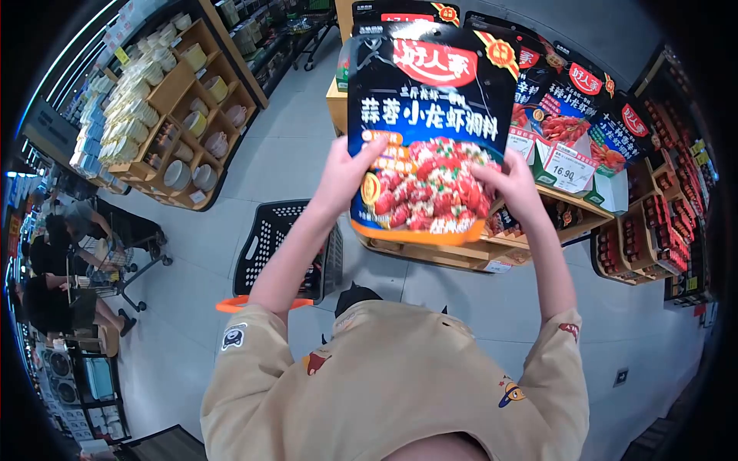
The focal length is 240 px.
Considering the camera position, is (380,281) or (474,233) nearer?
(474,233)

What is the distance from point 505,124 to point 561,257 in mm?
188

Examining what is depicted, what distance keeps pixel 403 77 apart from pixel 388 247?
3.982ft

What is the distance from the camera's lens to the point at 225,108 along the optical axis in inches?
65.31

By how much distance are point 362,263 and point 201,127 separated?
1616mm

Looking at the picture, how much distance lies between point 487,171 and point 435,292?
1317 mm

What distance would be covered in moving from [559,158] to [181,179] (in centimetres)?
204.9

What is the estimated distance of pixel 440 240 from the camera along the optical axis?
27.2 centimetres

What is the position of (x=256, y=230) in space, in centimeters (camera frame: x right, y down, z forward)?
(-51.6, -4.4, 103.8)

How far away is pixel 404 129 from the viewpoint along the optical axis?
223mm

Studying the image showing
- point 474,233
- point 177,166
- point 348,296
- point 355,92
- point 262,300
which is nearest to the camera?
point 355,92

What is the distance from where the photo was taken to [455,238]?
0.272 m

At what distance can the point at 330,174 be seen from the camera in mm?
244

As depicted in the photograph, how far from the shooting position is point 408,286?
141.4cm

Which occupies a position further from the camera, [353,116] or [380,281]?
[380,281]

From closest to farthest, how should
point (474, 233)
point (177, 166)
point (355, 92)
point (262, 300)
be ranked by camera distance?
1. point (355, 92)
2. point (474, 233)
3. point (262, 300)
4. point (177, 166)

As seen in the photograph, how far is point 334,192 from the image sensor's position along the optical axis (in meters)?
0.247

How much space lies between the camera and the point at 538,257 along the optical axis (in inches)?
10.14

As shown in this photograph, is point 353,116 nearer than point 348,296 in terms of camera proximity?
Yes

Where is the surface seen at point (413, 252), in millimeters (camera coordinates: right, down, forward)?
(278, 74, 1357)

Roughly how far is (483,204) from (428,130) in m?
0.116

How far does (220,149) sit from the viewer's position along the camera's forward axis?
5.579ft

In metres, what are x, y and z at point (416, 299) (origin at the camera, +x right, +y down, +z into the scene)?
(0.314, 0.374, 1.414)
